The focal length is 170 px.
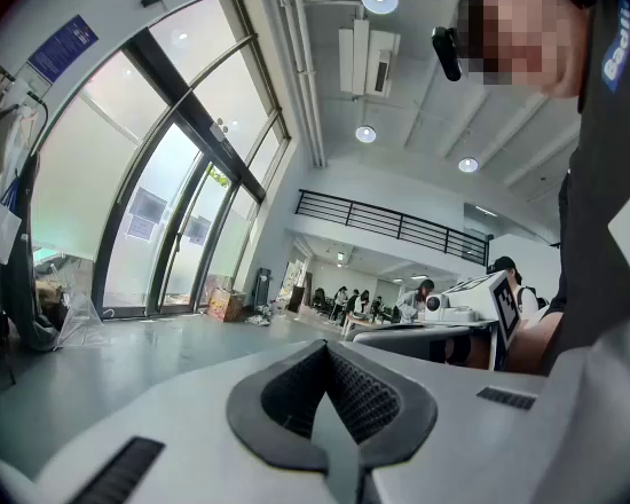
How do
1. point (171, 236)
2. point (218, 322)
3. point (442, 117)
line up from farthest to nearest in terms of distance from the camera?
point (442, 117), point (218, 322), point (171, 236)

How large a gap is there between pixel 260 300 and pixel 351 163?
16.231 feet

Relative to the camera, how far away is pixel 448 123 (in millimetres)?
3531

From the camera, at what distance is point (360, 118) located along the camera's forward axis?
419.9cm

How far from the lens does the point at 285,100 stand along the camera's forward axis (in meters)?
3.148

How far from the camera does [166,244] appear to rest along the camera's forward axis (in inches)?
74.26

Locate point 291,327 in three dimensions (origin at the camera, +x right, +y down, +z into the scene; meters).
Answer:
(-0.547, 1.705, 3.717)

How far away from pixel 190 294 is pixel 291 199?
3.483 metres

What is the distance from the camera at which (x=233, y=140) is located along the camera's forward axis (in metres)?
2.608

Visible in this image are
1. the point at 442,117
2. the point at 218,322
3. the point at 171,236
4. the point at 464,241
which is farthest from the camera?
the point at 464,241

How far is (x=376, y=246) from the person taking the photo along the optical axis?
15.295 feet

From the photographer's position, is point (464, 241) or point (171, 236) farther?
point (464, 241)

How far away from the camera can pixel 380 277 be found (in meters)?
7.072

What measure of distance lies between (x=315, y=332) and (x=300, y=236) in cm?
291.5

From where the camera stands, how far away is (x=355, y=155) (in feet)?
17.279

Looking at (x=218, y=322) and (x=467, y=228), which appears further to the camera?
(x=467, y=228)

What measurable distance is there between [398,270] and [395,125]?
4874 millimetres

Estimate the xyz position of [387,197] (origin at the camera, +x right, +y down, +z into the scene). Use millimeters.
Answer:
(2205, -1686, 4902)

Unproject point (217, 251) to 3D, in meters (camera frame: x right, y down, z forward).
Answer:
(-1.794, -0.020, 2.956)

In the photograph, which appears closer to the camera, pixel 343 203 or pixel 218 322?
pixel 218 322

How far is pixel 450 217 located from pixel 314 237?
14.702 ft

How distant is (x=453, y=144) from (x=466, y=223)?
2785 millimetres

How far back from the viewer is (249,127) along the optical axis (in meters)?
2.856
